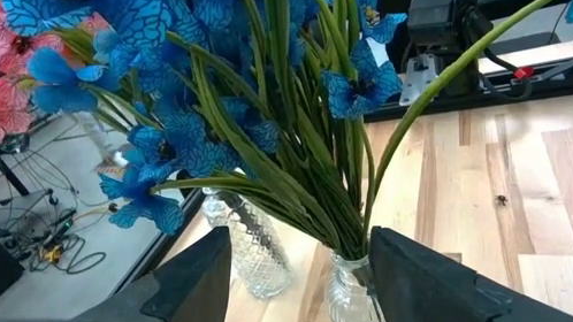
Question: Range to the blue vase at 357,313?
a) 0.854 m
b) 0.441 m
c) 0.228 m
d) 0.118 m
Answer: c

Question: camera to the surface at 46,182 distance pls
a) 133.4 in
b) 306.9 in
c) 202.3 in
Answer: a

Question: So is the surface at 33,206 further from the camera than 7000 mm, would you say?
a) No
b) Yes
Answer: a

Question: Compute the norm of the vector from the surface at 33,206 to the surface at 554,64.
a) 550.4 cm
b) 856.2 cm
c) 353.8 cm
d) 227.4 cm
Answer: c

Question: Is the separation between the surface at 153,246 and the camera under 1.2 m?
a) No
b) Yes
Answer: b

